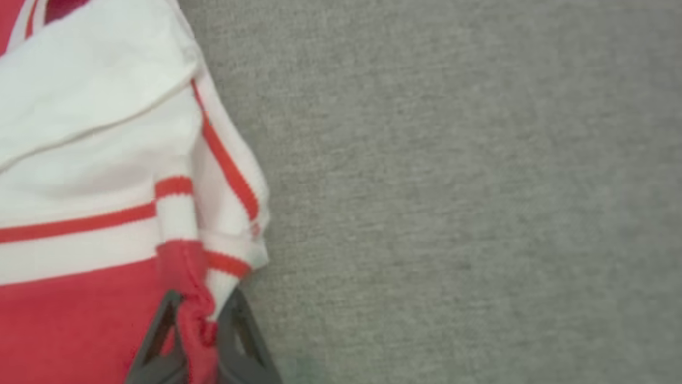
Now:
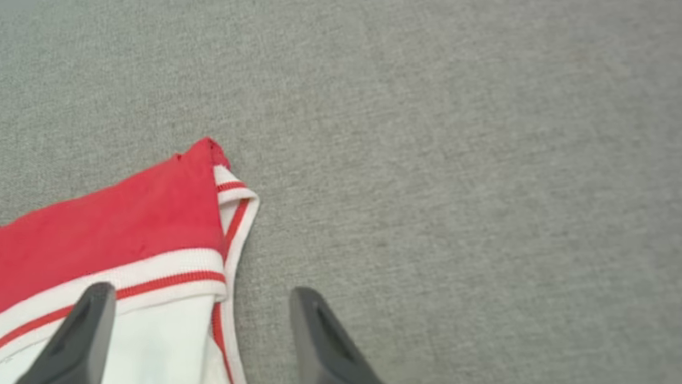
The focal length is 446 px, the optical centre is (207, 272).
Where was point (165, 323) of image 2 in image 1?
hidden
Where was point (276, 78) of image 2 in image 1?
[312, 11]
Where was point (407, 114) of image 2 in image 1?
[499, 75]
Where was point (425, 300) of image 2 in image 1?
[522, 353]
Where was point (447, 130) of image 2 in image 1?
[555, 103]
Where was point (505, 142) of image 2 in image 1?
[634, 127]
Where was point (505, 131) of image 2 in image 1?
[634, 111]
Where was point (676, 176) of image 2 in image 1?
out of view
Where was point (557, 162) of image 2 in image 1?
out of view
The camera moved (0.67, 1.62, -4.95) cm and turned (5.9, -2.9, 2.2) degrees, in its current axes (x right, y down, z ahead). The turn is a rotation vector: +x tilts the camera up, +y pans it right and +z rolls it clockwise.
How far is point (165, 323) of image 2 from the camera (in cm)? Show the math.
Match in image 1: hidden, so can't triangulate
Depth ≈ 14.4 cm
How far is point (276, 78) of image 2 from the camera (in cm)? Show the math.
Match in image 1: (312, 11)
Lens distortion: small
Without the rotation = (312, 11) rotated by (-5.9, 2.9, -2.2) degrees = (321, 63)
Shift in x = 321 − 276 = 45 px
Pixels from centre = 321 − 207 = 114 px
Depth = (focal length × move right − pixels from centre × move ahead) ÷ shift = (446 × 0.67 − 114 × (-4.95)) ÷ 45 = (298.82 − (-564.3)) ÷ 45 = 863.12 ÷ 45 = 19.2 cm
